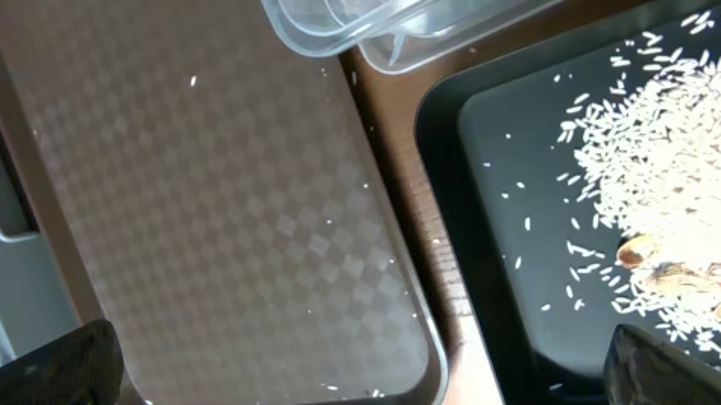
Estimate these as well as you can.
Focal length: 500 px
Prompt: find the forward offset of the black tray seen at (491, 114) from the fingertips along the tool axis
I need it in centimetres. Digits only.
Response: 15.9

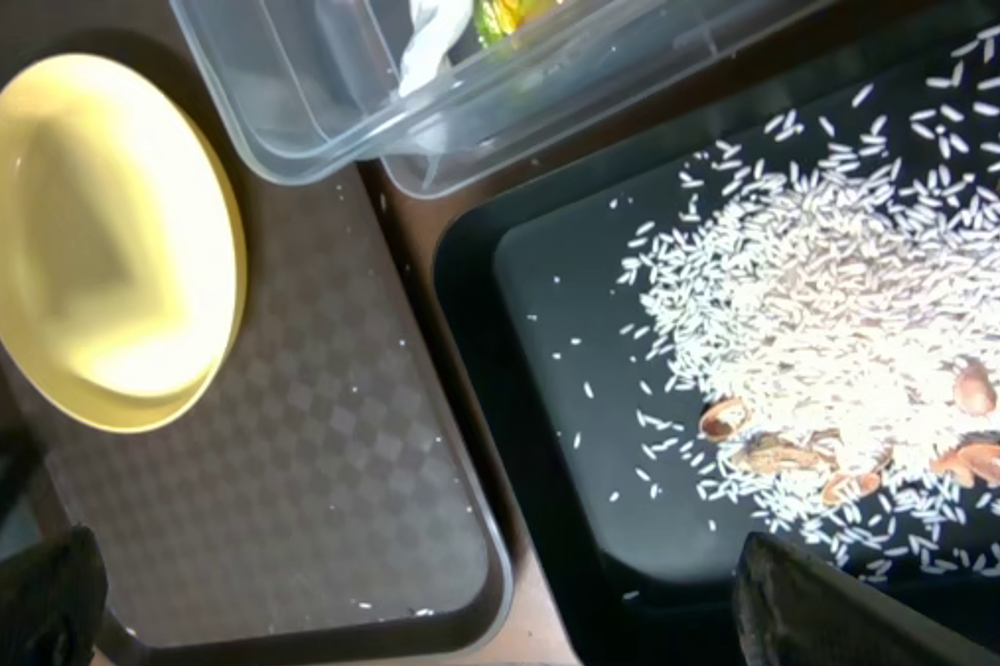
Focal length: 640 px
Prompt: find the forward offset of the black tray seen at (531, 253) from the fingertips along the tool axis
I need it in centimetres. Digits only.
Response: 16.5

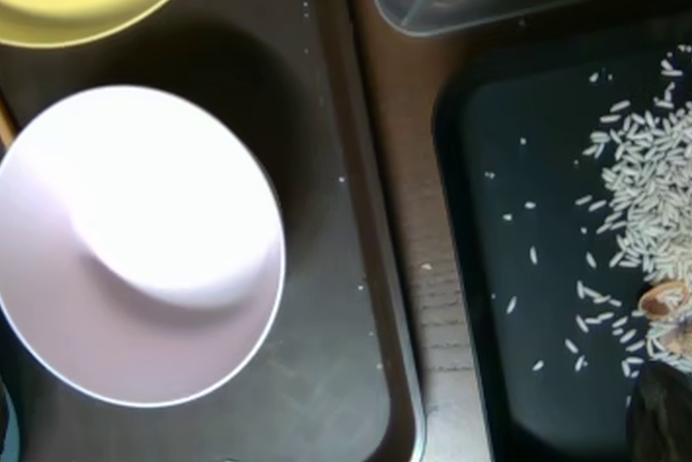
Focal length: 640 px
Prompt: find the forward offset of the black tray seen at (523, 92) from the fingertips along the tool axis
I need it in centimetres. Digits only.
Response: 16.3

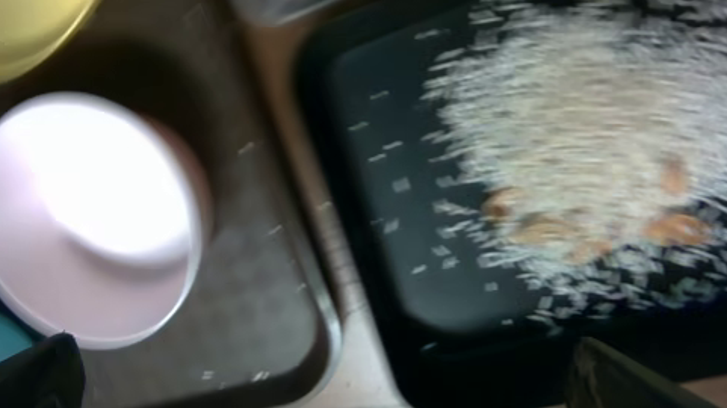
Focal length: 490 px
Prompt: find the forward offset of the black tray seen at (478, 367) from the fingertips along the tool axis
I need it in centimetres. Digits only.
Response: 12.4

